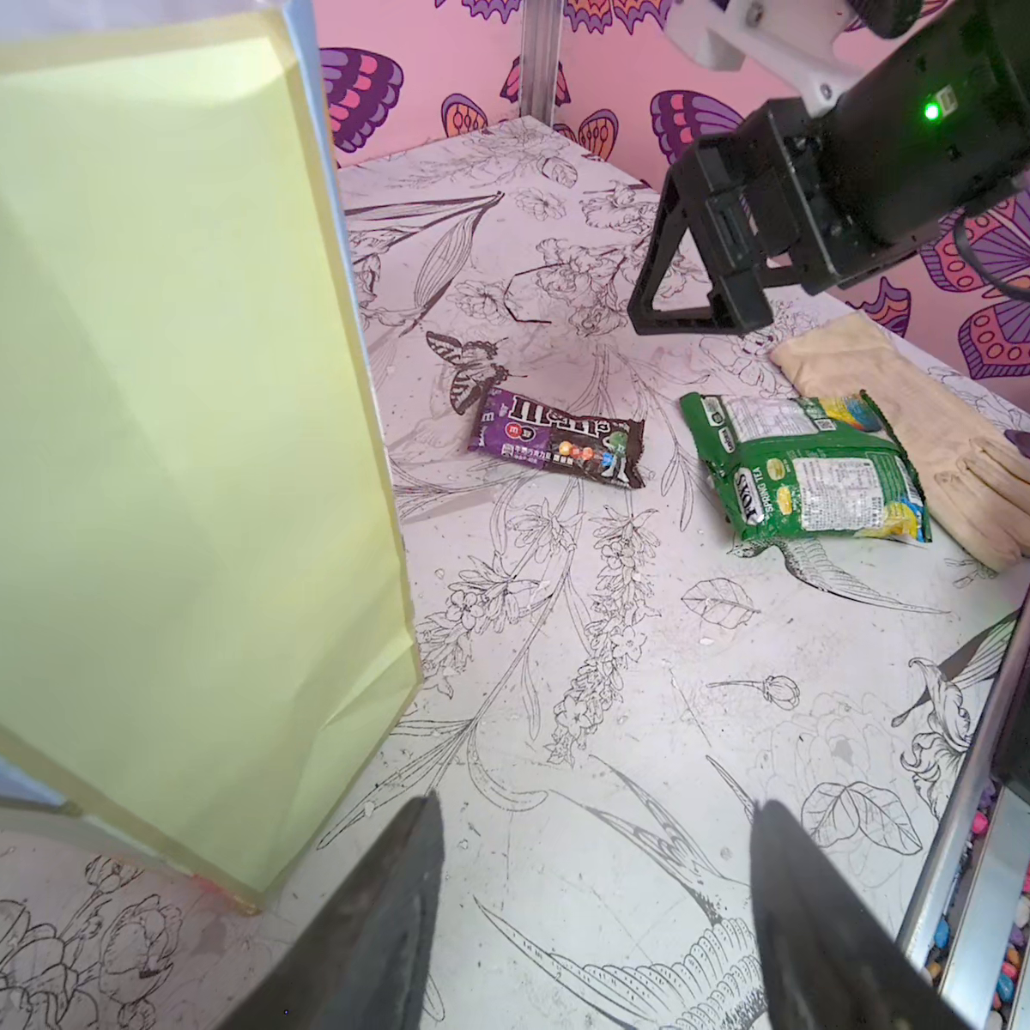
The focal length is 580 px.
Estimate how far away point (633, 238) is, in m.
0.613
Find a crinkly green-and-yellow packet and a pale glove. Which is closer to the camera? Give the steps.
Crinkly green-and-yellow packet: pixel (800, 459), depth ~ 39.8 cm
Pale glove: pixel (995, 502), depth ~ 44.2 cm
Compare the depths: 39.8 < 44.2
Closer to the camera: crinkly green-and-yellow packet
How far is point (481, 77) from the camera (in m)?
0.697
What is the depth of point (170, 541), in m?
0.126
